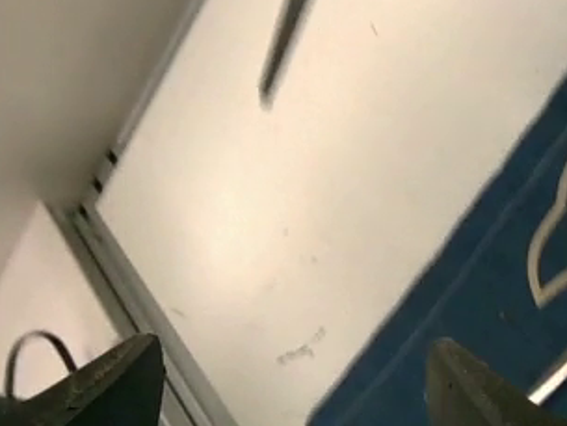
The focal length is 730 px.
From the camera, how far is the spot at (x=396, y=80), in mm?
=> approx. 422 mm
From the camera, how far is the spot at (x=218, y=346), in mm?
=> approx. 483 mm
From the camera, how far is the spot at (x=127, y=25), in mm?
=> approx. 625 mm
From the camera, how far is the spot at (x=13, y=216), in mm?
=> approx. 675 mm
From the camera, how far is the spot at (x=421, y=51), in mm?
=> approx. 415 mm
